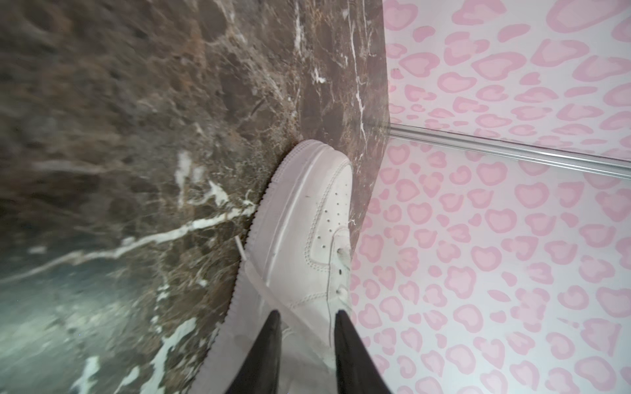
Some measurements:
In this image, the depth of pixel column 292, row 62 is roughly 16.8 centimetres.
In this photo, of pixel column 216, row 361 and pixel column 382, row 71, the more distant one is pixel column 382, row 71.
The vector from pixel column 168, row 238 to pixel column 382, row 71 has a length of 43.7 centimetres.
